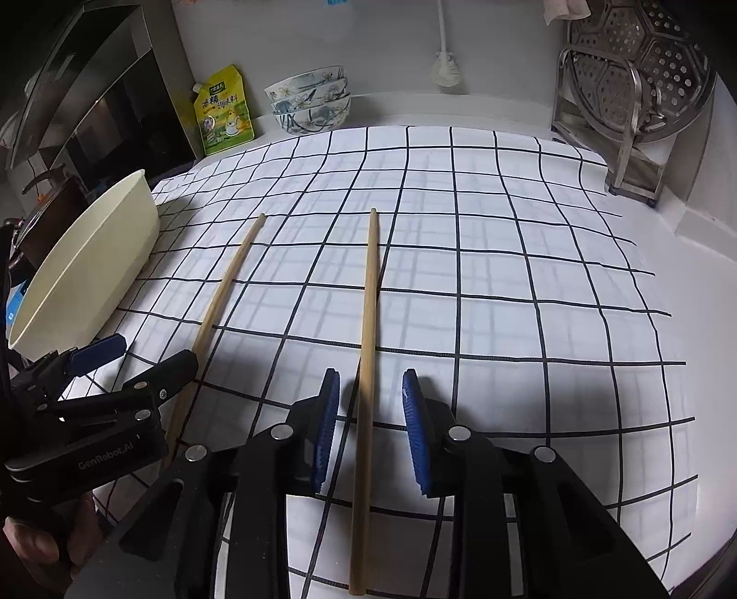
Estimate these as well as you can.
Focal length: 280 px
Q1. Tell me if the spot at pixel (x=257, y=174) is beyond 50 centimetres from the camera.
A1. no

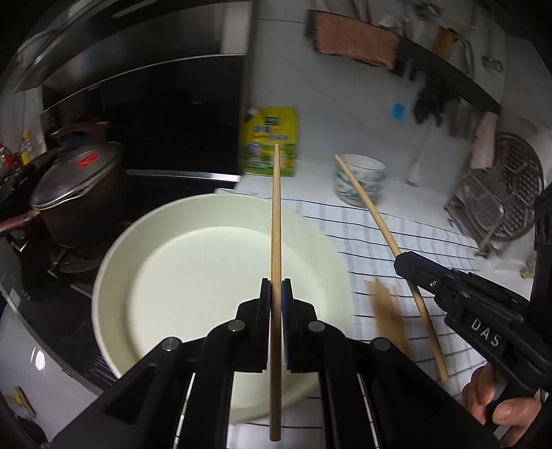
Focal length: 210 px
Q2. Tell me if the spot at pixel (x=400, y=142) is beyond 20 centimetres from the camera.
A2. yes

